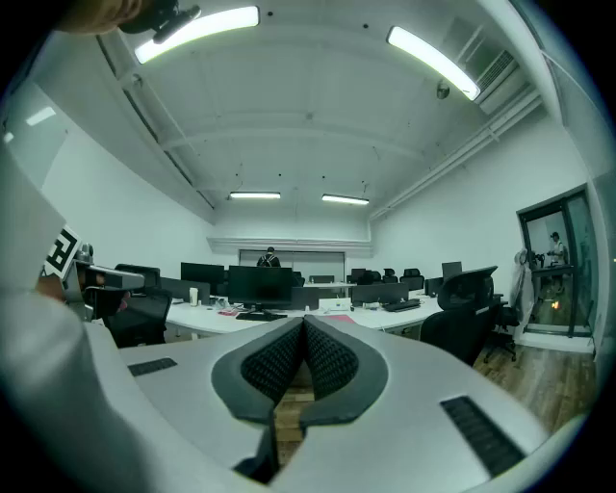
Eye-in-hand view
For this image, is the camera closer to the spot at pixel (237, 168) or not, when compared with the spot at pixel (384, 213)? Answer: Yes.
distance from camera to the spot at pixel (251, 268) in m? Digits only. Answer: 1.28
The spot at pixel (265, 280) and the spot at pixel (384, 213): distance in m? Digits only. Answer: 4.05
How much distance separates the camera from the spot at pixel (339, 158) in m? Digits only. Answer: 2.69
